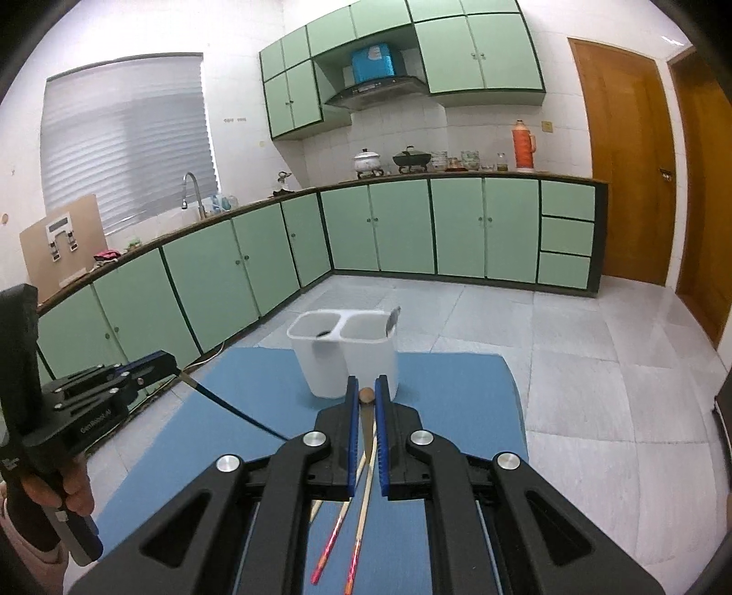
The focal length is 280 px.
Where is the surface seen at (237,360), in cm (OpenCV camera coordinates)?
(-28.2, 10.7, 56.2)

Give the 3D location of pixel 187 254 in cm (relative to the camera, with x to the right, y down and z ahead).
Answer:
(-98.6, -31.5, 129.9)

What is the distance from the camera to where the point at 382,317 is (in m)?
0.402

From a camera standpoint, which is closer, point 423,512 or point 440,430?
point 423,512

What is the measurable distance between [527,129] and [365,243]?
4.886ft

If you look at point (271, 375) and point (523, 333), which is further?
point (523, 333)

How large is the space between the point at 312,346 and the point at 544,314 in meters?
1.525

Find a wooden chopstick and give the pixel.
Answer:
(366, 430)

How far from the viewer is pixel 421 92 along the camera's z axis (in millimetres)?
1734

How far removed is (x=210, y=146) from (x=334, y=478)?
8.145 ft

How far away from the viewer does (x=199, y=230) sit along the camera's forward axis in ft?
4.380

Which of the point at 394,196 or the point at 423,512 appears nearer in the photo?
the point at 423,512

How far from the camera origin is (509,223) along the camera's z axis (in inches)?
61.08

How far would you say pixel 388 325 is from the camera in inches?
14.98

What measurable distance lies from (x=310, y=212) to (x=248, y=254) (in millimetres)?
708

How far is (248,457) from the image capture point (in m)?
0.334

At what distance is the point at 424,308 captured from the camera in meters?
1.704

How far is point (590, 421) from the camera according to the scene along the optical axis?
741mm
